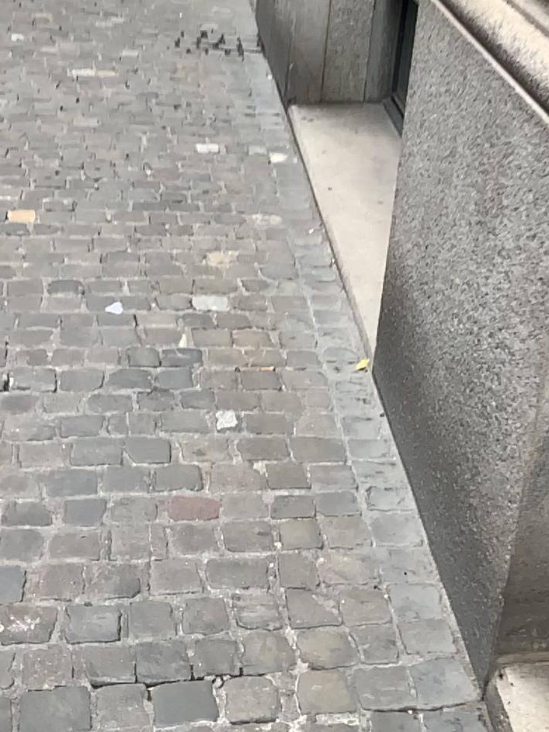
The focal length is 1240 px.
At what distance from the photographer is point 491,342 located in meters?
1.93

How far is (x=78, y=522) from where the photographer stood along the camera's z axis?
2.35 m

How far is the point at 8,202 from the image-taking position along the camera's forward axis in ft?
12.1

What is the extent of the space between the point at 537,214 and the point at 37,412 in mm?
1285

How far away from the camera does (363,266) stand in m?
3.48

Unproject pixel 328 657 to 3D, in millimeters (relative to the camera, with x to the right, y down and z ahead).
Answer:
(89, 470, 2074)

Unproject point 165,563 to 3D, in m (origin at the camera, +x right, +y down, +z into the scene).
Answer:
(-0.19, 0.35, 2.27)

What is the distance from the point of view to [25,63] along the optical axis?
477 cm

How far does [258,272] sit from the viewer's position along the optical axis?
3.39 m

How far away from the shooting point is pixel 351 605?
2198 mm

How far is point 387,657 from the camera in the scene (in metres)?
2.07

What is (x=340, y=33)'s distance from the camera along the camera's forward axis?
184 inches

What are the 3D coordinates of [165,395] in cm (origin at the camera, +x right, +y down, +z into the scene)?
(-24, 6, 278)
